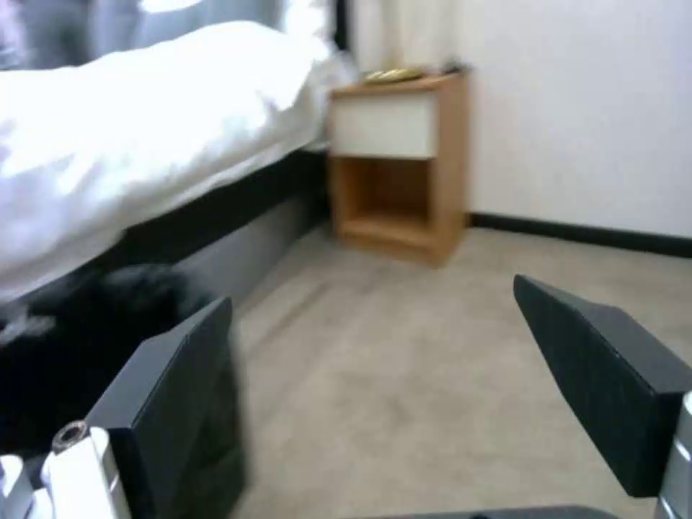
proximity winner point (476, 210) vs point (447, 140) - point (447, 140)
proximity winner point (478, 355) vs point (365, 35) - point (478, 355)
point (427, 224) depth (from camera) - 126 cm
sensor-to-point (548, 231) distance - 122 cm
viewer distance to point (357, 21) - 139 cm
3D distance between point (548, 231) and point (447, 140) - 45 cm
